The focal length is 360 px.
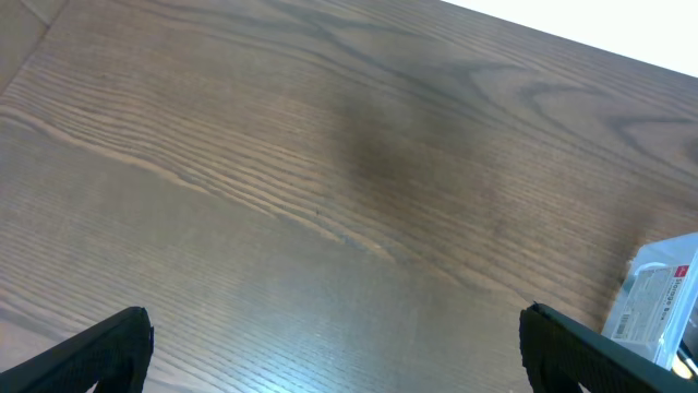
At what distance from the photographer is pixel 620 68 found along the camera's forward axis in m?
0.452

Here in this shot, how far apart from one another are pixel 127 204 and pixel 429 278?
347 millimetres

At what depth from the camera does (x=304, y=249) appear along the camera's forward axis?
0.387 metres

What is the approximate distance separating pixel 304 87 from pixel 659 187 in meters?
0.437

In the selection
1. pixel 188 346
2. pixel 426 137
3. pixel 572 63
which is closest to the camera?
pixel 188 346

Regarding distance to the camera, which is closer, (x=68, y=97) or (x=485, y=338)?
(x=485, y=338)

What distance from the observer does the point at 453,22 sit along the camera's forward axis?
1.536 feet

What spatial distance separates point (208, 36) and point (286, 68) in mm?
115

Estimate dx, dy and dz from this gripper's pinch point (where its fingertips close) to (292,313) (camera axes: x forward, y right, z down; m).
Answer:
(0.273, -0.060, 0.087)

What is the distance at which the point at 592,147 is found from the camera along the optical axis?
16.59 inches

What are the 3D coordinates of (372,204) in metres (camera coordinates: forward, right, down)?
(0.401, 0.024, 0.008)

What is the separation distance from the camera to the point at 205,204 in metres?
0.399

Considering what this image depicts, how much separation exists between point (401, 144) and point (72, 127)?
0.398m

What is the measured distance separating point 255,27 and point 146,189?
0.247 meters

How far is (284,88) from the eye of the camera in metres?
0.439

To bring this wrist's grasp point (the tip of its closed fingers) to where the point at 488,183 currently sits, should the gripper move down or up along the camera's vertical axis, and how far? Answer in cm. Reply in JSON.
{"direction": "up", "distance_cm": 4.9}

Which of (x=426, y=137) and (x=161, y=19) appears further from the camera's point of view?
(x=161, y=19)

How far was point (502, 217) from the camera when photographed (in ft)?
1.304

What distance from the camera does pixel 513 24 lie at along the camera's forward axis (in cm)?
46.7

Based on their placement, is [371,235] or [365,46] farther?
[365,46]

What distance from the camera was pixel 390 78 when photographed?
445 mm

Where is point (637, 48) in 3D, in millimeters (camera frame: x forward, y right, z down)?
(441, 360, -188)

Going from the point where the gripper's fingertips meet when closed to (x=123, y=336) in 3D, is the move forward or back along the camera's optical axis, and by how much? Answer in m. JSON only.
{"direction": "back", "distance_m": 0.017}

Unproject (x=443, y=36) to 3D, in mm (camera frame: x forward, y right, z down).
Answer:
(462, 120, -211)

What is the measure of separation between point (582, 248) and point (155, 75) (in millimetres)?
548

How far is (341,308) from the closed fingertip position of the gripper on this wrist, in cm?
28.7

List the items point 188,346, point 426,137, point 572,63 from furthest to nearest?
1. point 572,63
2. point 426,137
3. point 188,346
